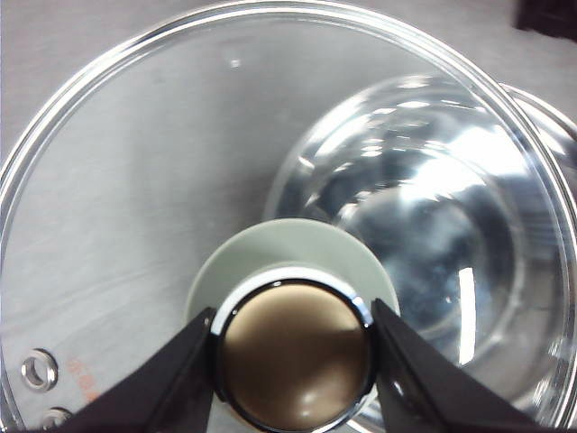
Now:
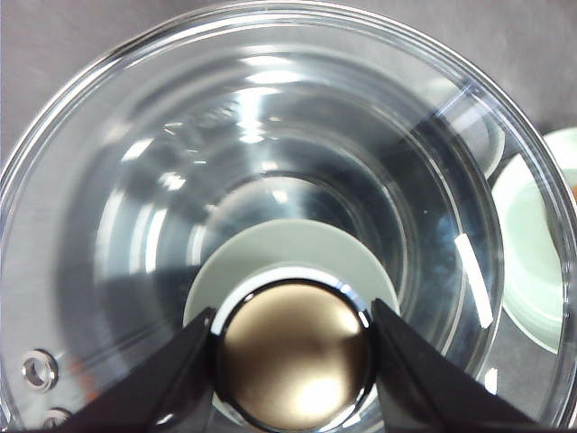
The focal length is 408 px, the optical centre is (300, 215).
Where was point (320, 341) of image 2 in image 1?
moved
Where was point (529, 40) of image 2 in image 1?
out of view
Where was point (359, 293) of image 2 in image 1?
moved
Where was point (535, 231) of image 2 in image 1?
out of view
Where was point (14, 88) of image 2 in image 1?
[208, 55]
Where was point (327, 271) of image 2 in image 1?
moved
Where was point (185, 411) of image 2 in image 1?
on the gripper
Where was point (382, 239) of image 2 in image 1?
[509, 263]
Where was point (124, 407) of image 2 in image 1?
on the gripper
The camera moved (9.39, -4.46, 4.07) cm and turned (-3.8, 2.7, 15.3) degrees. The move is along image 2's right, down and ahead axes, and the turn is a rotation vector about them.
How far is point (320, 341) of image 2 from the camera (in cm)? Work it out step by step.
Same point in image 1: it moved, so can't triangulate
Depth ≈ 9.8 cm
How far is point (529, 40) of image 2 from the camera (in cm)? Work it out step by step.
Same point in image 1: out of view, so can't triangulate
Depth ≈ 39.6 cm
